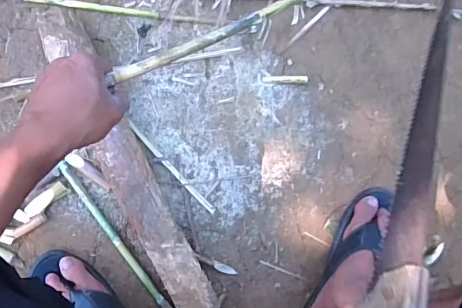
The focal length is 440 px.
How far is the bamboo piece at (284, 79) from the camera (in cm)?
71.4
